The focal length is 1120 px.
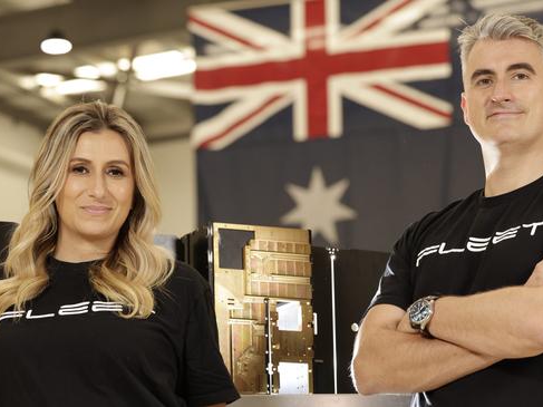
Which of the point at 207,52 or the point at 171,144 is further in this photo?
the point at 171,144

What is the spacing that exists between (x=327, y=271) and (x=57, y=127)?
1396 millimetres

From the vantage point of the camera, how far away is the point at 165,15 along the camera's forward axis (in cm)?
813

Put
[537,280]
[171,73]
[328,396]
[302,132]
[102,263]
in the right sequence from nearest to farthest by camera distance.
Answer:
[537,280]
[102,263]
[328,396]
[302,132]
[171,73]

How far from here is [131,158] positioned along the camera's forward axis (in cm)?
223

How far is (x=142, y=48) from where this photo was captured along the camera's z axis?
8.43 meters

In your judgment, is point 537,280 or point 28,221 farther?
point 28,221

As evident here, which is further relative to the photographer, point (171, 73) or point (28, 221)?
point (171, 73)

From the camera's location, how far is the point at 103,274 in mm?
2146

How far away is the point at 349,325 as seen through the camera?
3463 millimetres

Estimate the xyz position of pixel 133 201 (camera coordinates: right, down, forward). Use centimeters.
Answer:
(-28, 0, 225)

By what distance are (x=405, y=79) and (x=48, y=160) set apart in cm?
416

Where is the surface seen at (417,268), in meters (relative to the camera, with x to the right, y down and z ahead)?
(0.28, 0.12, 2.13)

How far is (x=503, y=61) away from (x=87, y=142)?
2.69 feet

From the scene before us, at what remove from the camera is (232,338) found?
3190 millimetres

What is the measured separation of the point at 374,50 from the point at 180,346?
4328 mm

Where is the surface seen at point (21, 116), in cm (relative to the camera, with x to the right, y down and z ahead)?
(-205, -71, 921)

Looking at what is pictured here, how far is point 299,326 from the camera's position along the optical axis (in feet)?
10.9

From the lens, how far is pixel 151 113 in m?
8.82

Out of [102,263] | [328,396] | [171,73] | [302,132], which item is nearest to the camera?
[102,263]

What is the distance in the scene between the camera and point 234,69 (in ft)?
21.4

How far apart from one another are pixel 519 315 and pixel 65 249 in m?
0.91

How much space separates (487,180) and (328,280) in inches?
53.3
